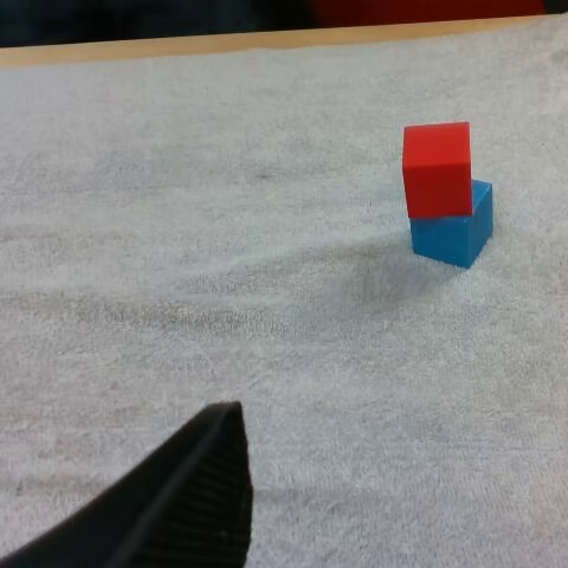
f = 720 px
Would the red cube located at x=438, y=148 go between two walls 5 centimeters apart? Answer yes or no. yes
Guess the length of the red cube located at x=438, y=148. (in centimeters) ~5.4 centimeters
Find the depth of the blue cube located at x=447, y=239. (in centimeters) ~44.0 centimeters
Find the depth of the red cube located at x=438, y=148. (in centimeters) ~41.2 centimeters
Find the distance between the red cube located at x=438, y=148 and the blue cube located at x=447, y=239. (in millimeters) ~58 millimeters
